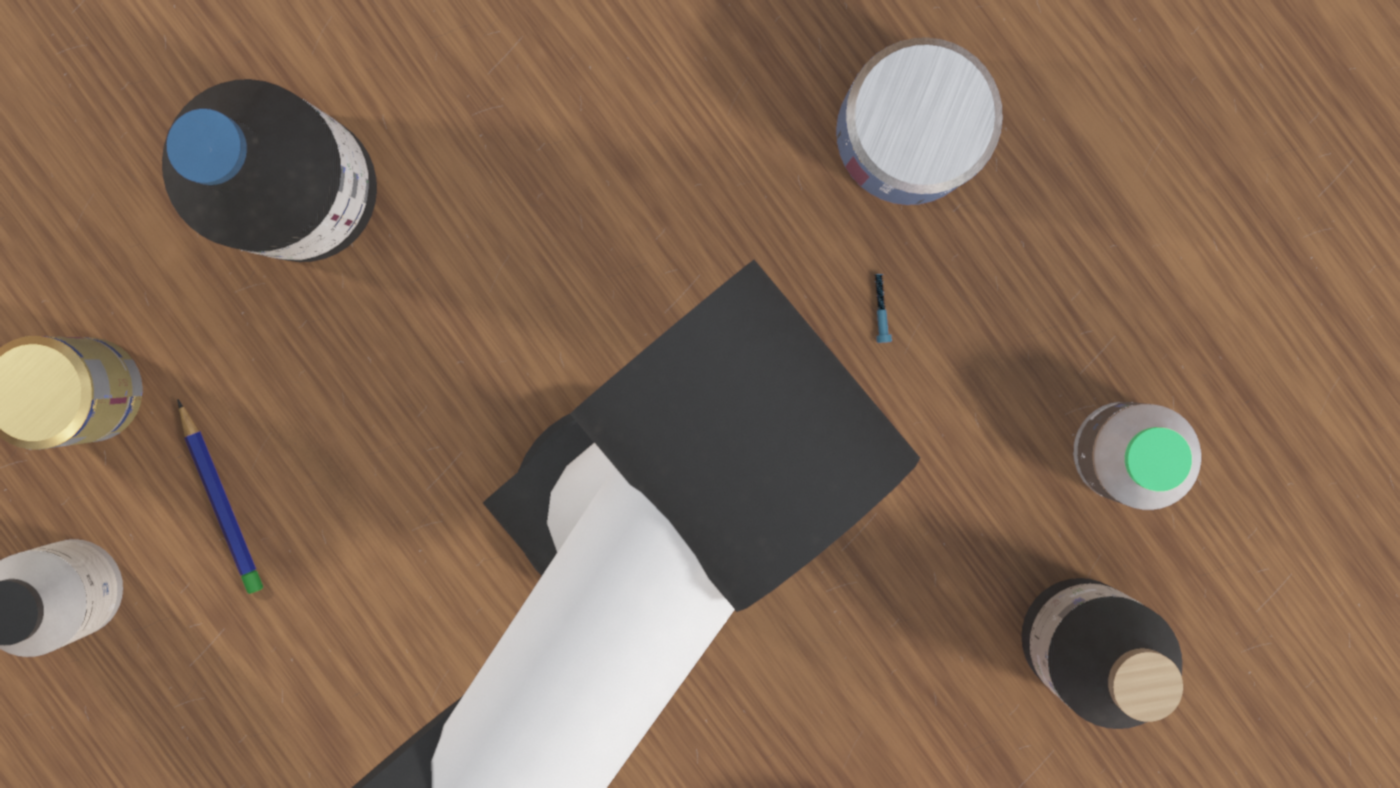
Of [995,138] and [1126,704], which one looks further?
[995,138]

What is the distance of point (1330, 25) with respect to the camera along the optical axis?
150.8cm

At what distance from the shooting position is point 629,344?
1510mm

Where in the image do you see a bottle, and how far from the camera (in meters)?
[56, 596], 1.391 meters

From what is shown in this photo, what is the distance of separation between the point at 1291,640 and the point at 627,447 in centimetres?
66.9

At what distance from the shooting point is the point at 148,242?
151.0cm

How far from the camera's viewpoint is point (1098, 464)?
1425 millimetres

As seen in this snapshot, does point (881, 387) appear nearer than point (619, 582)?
No

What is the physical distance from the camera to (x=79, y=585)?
1414mm

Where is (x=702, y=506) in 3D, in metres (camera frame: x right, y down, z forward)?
(0.001, 0.035, 0.930)

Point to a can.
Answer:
(919, 121)

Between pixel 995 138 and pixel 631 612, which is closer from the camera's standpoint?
pixel 631 612

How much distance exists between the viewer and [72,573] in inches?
55.65

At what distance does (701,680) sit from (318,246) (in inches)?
11.73

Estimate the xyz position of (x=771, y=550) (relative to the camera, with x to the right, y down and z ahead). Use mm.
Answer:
(22, 49, 926)

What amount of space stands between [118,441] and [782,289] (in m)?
0.35

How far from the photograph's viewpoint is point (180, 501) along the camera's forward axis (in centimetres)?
151.2

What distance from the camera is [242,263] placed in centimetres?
151.0

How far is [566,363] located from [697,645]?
53.7cm
